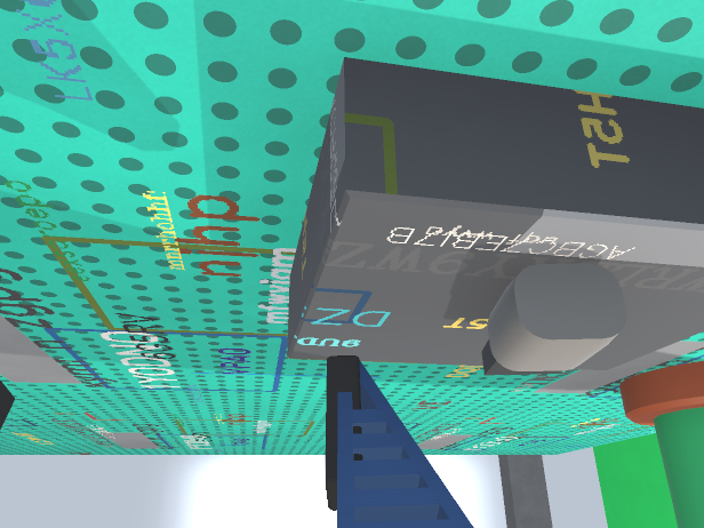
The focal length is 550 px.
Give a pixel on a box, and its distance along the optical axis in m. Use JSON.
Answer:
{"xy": [497, 207], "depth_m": 0.084}

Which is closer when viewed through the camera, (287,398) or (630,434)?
(287,398)

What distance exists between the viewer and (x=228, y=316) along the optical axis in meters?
0.20

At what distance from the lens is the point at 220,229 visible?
0.14 metres

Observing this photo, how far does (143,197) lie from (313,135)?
47mm

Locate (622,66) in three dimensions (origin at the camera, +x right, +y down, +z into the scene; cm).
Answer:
(4.6, -3.4, 9.4)

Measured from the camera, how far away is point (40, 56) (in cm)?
9.0

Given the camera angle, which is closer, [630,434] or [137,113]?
[137,113]

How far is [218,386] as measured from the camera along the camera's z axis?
31.2 centimetres

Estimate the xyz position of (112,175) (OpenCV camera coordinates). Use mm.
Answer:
(-52, -19, 121)

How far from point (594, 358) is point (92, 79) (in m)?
0.15

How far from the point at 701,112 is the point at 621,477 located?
1812mm

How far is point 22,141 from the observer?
110 millimetres

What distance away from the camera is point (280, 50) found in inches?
3.54

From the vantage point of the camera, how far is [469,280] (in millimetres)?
109

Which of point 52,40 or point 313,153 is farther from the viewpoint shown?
point 313,153

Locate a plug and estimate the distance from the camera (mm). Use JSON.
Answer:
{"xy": [553, 319], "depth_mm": 96}

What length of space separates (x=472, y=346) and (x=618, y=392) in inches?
9.54

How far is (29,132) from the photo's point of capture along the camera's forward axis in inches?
4.23
